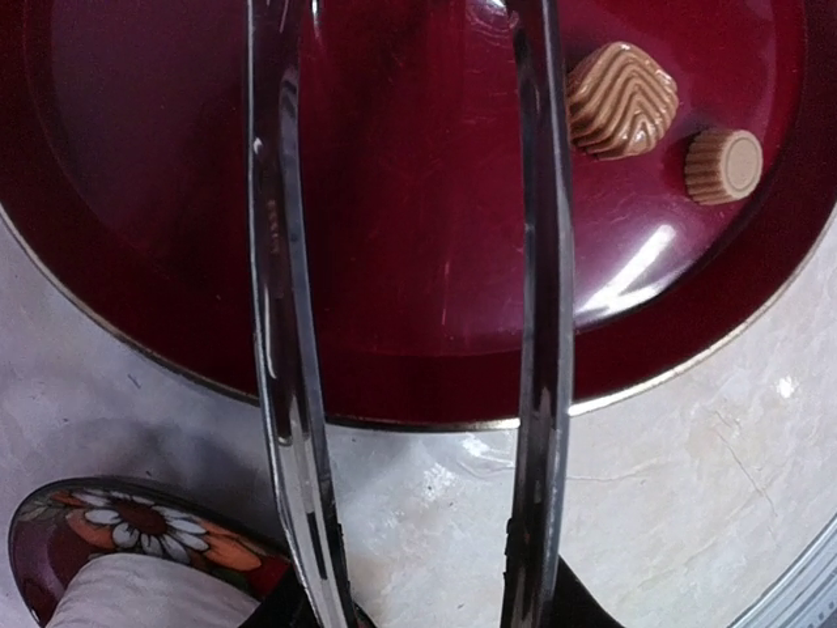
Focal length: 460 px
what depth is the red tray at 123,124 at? 0.103 m.
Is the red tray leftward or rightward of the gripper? Left.
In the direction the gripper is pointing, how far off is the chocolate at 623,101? 0.043 m.
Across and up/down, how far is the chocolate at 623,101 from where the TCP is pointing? 0.047 m right, 0.091 m up.
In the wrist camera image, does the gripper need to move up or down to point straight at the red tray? Up.
